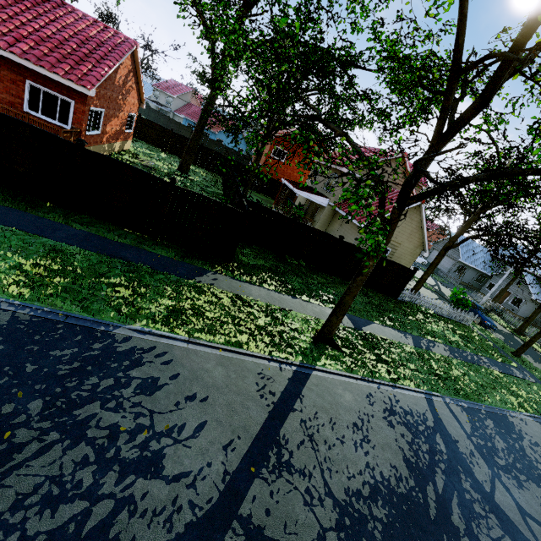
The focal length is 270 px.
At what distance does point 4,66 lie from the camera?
490 inches

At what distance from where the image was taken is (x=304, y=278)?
1427 cm

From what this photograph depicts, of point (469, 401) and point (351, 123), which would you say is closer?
point (469, 401)

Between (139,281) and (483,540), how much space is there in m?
10.5

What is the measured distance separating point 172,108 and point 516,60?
233ft

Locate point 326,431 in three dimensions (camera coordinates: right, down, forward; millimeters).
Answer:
(1367, 3916, 6578)

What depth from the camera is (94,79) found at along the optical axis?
43.2ft

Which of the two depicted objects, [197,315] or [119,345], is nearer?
[119,345]

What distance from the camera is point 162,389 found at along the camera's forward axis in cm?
567

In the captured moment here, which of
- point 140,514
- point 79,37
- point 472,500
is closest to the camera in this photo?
point 140,514

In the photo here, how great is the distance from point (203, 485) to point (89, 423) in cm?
217

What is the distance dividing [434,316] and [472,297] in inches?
913

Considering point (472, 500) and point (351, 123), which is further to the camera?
point (351, 123)

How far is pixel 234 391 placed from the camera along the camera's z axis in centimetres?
641

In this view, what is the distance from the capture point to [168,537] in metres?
3.78

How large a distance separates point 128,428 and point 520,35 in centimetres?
1065

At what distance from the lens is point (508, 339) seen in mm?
24562

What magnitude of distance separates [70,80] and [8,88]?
3.00m

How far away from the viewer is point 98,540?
3.47m

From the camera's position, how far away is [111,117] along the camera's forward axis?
1716 cm

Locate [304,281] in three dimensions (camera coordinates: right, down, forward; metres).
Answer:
(1.77, 0.59, 13.96)

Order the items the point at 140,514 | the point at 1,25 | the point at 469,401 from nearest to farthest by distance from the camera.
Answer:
the point at 140,514
the point at 469,401
the point at 1,25

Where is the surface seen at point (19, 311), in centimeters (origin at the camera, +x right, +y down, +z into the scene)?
(-539, 88, 581)
